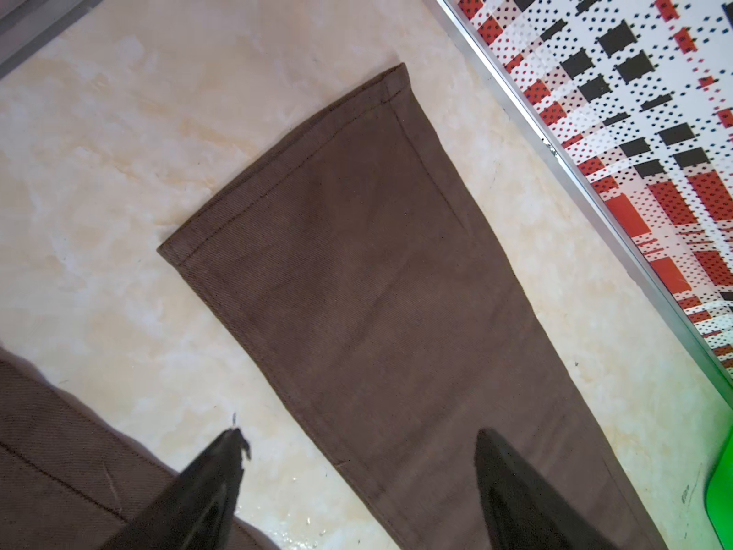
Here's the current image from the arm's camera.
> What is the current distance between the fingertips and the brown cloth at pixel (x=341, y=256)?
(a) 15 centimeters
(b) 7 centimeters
(a)
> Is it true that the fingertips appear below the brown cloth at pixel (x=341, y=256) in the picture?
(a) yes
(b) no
(a)
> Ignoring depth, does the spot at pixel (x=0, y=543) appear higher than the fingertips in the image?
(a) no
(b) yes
(a)
